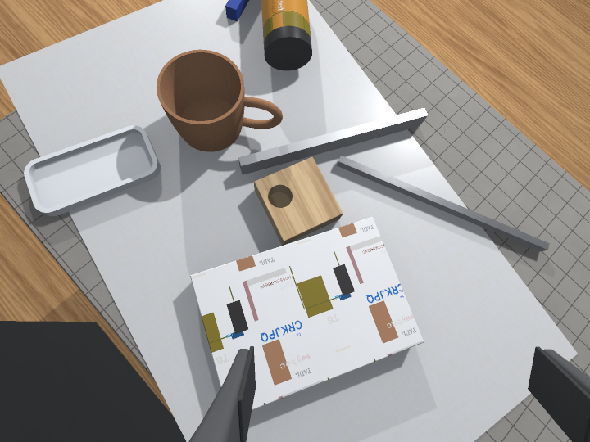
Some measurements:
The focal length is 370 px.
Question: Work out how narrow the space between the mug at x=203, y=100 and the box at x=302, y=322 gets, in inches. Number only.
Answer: 5.1

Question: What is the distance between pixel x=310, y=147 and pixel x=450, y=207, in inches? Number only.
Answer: 6.8

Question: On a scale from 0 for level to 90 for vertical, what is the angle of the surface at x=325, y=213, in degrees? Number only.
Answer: 0

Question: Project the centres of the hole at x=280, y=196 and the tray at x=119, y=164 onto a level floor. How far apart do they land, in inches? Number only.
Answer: 8.1

